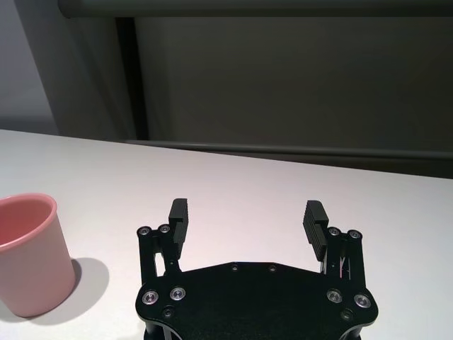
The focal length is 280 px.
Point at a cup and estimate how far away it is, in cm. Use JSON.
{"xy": [37, 269], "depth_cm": 20.7}
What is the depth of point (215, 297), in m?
0.10
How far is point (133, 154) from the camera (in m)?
0.48
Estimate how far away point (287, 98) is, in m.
0.87
